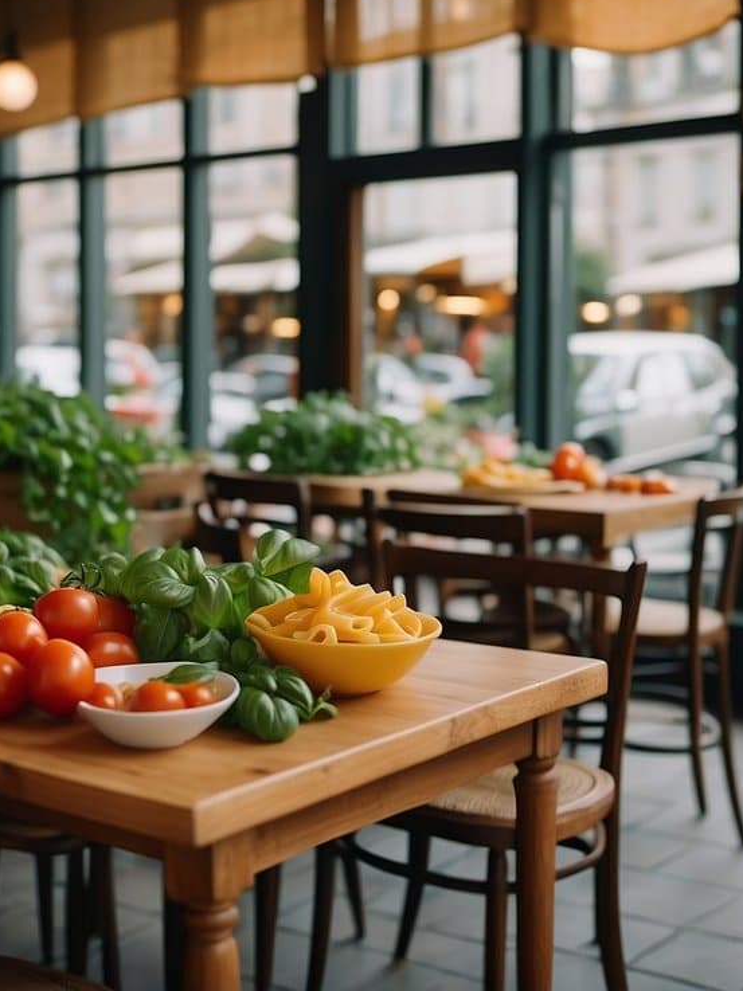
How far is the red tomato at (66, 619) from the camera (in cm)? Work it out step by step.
Edges: (33, 613), (100, 613)
Real size: about 9.2 cm
Apparent size = 100 - 33 = 67 px
Focal length: about 1500 px
Distance = focal length * real size / apparent size = 1500 * 9.2 / 67 = 206.0 cm
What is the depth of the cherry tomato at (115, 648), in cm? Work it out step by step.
Edges: (84, 648), (137, 648)
Real size: about 7.1 cm
Apparent size = 137 - 84 = 53 px
Distance = focal length * real size / apparent size = 1500 * 7.1 / 53 = 200.9 cm
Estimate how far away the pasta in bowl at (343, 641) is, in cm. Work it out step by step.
Edges: (246, 621), (441, 631)
Real size: about 26.1 cm
Apparent size = sqrt((441 - 246)^2 + (631 - 621)^2) = 195 px
Distance = focal length * real size / apparent size = 1500 * 26.1 / 195 = 200.8 cm
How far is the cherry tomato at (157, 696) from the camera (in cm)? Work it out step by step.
Edges: (129, 700), (185, 700)
Real size: about 6.6 cm
Apparent size = 185 - 129 = 56 px
Distance = focal length * real size / apparent size = 1500 * 6.6 / 56 = 176.8 cm
